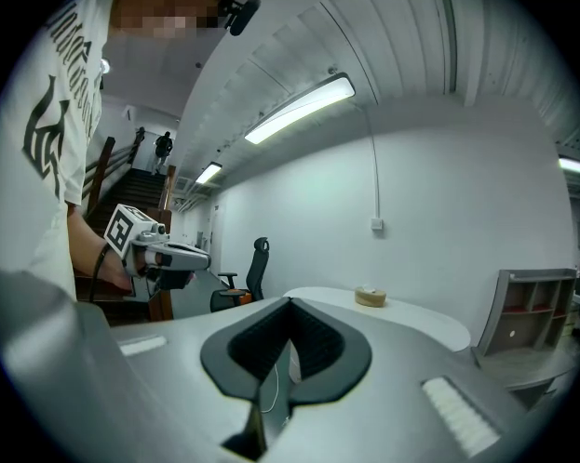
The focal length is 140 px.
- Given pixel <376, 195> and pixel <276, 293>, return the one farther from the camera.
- pixel <276, 293>
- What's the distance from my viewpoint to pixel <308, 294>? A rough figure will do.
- 4 ft
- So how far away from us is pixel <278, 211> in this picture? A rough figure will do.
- 6 ft
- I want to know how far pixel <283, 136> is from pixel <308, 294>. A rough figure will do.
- 7 ft
